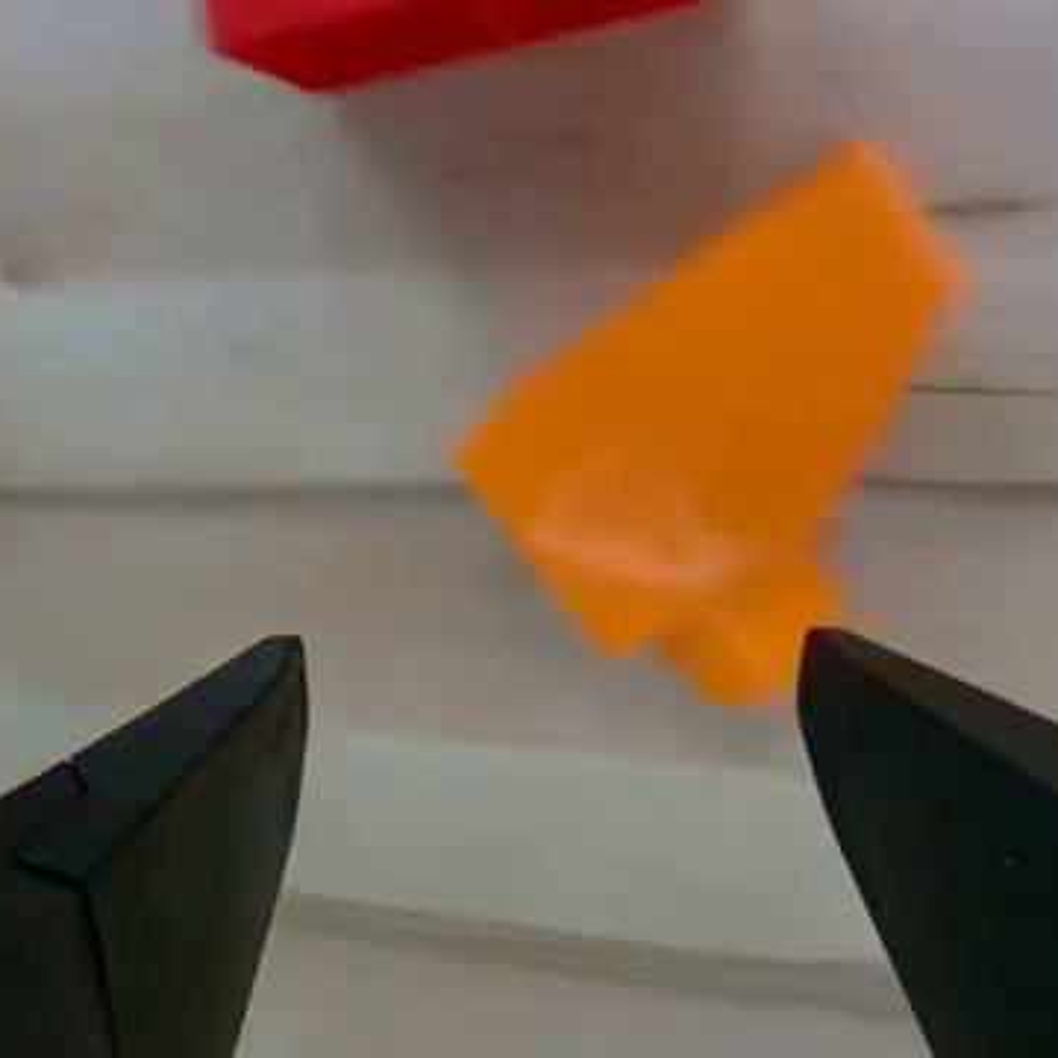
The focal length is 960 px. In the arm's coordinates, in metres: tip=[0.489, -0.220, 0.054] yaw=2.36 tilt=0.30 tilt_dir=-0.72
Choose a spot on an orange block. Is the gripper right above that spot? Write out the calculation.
Orange block: at (659, 459)
Going straight down, the gripper lands at: (613, 597)
Offset right in the picture ≈ 0.005 m
Offset up in the picture ≈ 0.020 m
Picture right, in the arm's axes = (cos(yaw), sin(yaw)) = (cos(2.36), sin(2.36)) = (-0.710, 0.704)
Picture up, in the arm's axes = (-sin(yaw), cos(yaw)) = (-0.704, -0.710)
Move = offset right × picture right + offset up × picture up = 0.005 × (-0.710, 0.704) + 0.020 × (-0.704, -0.710) = (-0.018, -0.011) m
New position = tip + move = (0.489, -0.220) + (-0.018, -0.011) = (0.471, -0.231) m
Length of the move = √((-0.018)² + (-0.011)²) = 0.021 m
Lined up (within 0.02 m)? 0.021 ≥ 0.02, so no
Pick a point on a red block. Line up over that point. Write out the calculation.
Red block: at (327, 45)
Going straight down, the gripper lands at: (613, 597)
Offset right in the picture ≈ -0.041 m
Offset up in the picture ≈ 0.069 m
Picture right, in the arm's axes = (cos(yaw), sin(yaw)) = (cos(2.36), sin(2.36)) = (-0.710, 0.704)
Picture up, in the arm's axes = (-sin(yaw), cos(yaw)) = (-0.704, -0.710)
Move = offset right × picture right + offset up × picture up = -0.041 × (-0.710, 0.704) + 0.069 × (-0.704, -0.710) = (-0.019, -0.078) m
New position = tip + move = (0.489, -0.220) + (-0.019, -0.078) = (0.470, -0.298) m
Length of the move = √((-0.019)² + (-0.078)²) = 0.080 m
Lined up before the move (within 0.02 m)? 0.080 ≥ 0.02, so no
